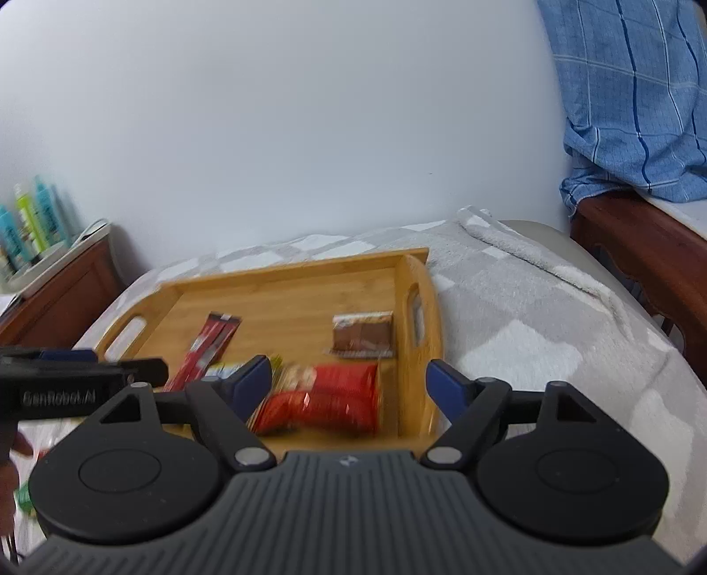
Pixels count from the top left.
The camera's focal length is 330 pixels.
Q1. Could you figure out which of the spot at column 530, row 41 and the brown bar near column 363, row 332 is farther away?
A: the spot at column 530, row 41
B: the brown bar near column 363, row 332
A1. A: the spot at column 530, row 41

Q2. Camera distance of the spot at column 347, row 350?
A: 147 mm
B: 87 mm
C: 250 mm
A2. C: 250 mm

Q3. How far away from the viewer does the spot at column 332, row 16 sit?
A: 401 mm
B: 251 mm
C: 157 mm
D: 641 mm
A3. A: 401 mm

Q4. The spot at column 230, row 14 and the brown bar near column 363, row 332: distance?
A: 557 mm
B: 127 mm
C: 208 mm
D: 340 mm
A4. A: 557 mm

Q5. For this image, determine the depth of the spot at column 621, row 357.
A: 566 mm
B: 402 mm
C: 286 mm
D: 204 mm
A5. D: 204 mm

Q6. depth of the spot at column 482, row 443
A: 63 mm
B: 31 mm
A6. A: 63 mm

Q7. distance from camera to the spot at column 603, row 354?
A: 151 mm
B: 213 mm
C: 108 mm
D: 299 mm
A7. B: 213 mm

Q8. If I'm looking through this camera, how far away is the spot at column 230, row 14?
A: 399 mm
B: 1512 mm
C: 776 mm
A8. A: 399 mm

